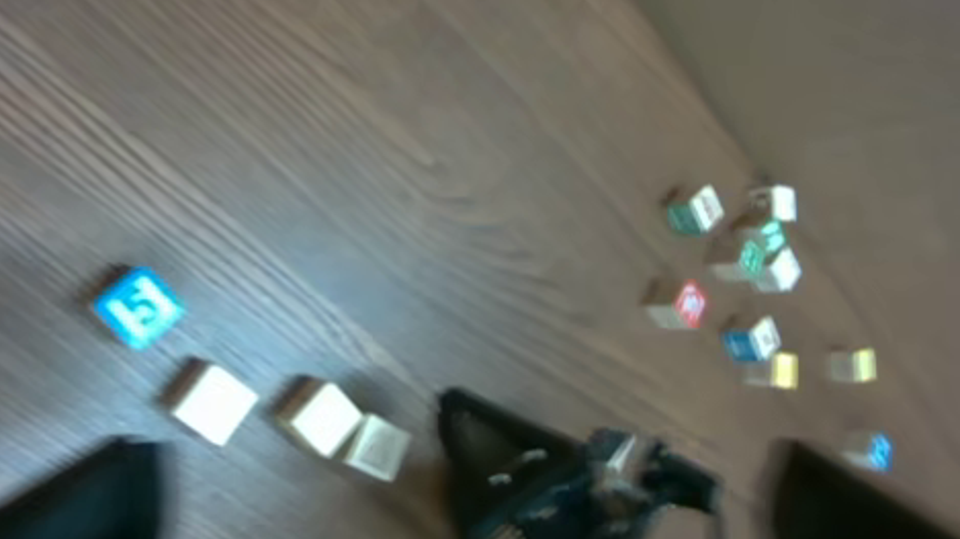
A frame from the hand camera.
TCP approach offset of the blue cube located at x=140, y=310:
0.197 metres
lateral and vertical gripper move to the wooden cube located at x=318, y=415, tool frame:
Left by 0.065 metres, then down by 0.168 metres
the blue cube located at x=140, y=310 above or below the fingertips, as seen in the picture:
Above
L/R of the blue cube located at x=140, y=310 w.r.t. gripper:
Left
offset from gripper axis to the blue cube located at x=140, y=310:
Left by 0.142 metres, then down by 0.097 metres
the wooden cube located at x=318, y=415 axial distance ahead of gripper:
0.207 metres
